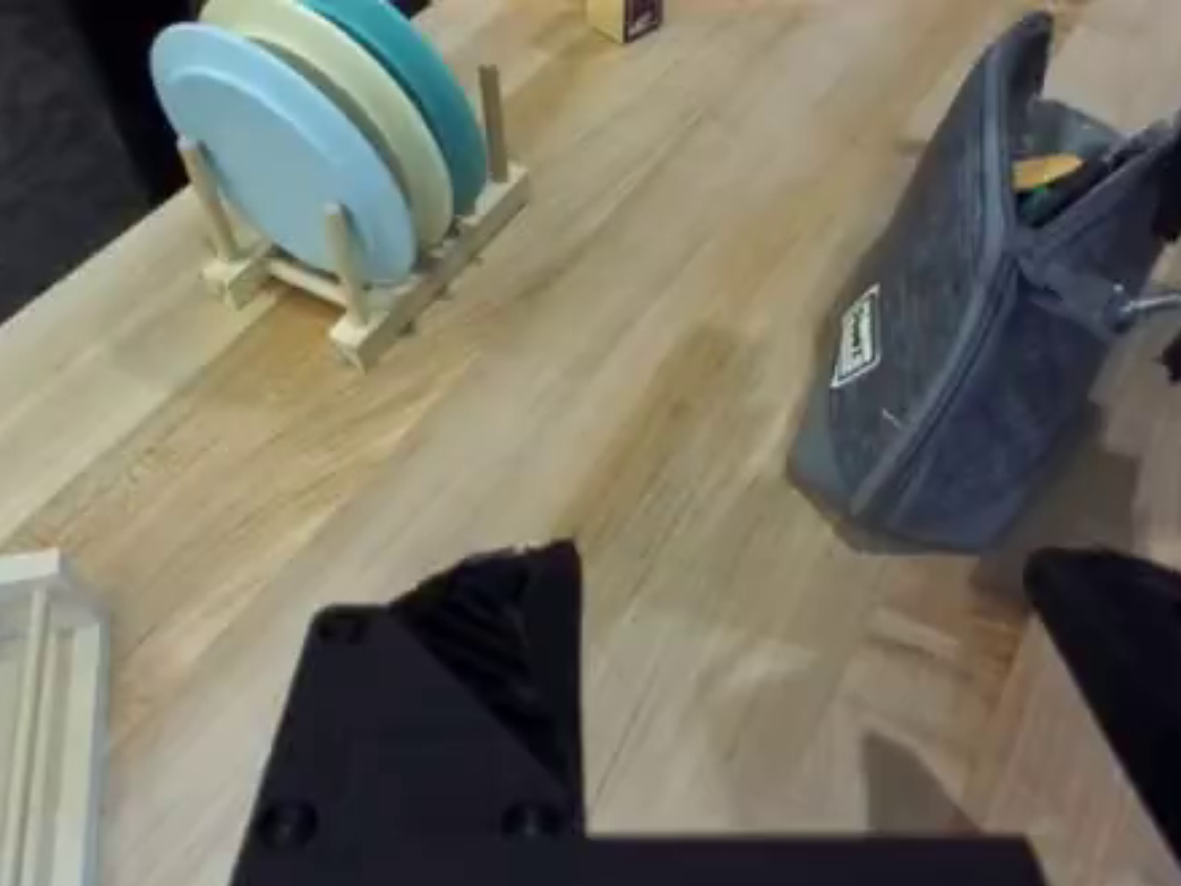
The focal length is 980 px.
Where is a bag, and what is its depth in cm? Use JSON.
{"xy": [978, 320], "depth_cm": 29.5}
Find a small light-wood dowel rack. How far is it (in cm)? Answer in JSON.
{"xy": [382, 307], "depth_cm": 39.3}
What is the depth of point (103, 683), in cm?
31.2
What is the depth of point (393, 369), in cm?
39.5
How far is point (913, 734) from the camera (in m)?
0.308
